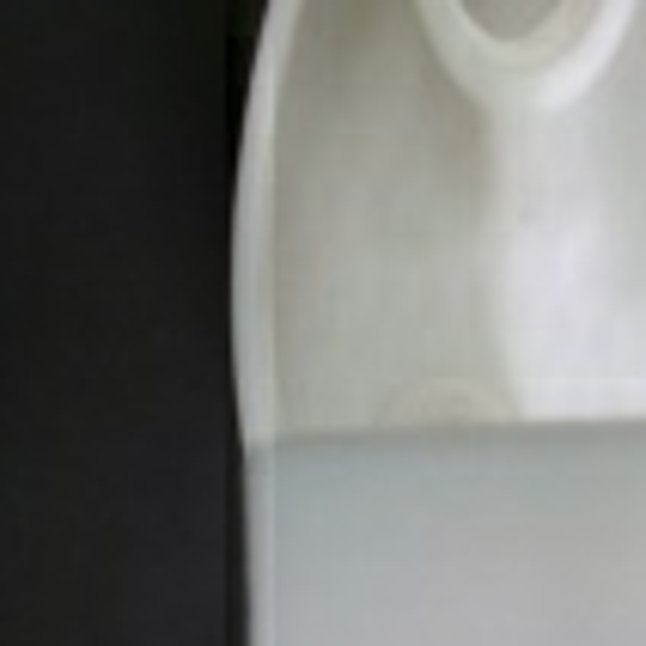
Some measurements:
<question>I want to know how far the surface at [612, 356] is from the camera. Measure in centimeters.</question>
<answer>around 14.5 cm</answer>
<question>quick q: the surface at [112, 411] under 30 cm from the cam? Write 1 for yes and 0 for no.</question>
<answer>1</answer>
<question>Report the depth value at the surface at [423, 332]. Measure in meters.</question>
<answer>around 0.146 m</answer>
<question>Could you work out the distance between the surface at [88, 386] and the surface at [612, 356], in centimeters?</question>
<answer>around 8.3 cm</answer>
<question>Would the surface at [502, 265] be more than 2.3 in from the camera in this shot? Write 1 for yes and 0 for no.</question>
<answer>1</answer>
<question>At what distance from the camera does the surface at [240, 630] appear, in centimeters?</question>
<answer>around 16.3 cm</answer>
